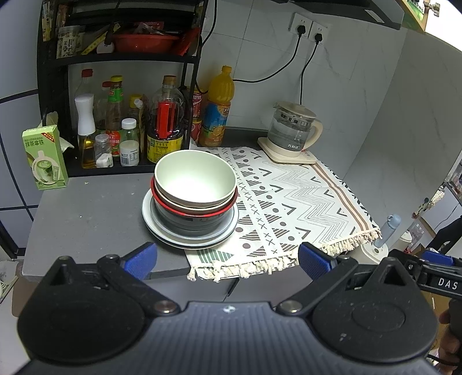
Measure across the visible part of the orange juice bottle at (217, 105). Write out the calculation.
Physical span ~ 6.8 cm
Opposite edges: (207, 104), (229, 108)
Apparent span = sqrt((229 - 207)**2 + (108 - 104)**2) = 22 px
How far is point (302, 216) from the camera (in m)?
0.548
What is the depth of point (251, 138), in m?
0.809
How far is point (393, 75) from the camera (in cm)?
82.2
